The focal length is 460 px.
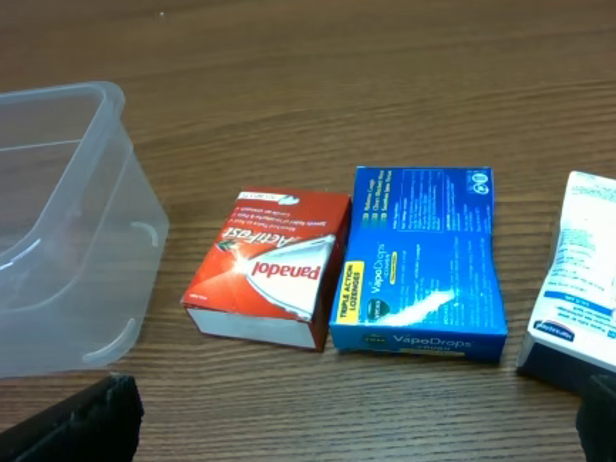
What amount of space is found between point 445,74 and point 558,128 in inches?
4.36

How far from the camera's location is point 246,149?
0.364 m

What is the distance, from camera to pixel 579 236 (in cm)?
20.6

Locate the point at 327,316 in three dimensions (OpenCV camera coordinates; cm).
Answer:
(1.1, 4.4, 24.0)

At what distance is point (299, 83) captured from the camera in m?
0.416

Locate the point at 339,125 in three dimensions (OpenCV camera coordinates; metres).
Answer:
(0.026, -0.083, 0.364)

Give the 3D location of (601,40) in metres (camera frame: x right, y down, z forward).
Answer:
(0.259, -0.169, 0.382)

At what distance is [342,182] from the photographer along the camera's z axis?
0.320m

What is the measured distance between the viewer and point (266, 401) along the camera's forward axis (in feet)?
0.746

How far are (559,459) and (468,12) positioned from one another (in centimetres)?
42.4

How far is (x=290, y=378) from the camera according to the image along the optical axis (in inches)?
9.16

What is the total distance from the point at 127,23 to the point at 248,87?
241mm

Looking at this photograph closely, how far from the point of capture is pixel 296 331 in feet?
0.751

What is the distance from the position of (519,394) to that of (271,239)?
14.6cm

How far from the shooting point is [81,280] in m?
0.215

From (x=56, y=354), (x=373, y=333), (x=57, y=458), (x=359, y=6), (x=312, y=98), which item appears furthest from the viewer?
(x=359, y=6)

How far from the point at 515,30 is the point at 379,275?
32.8 cm

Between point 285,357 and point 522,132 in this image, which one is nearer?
point 285,357

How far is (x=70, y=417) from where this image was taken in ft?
0.257

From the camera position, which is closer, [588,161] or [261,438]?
[261,438]

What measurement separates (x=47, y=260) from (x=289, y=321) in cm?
10.3

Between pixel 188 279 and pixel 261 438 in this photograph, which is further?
pixel 188 279

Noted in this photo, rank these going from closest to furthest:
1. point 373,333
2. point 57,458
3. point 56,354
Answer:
1. point 57,458
2. point 373,333
3. point 56,354
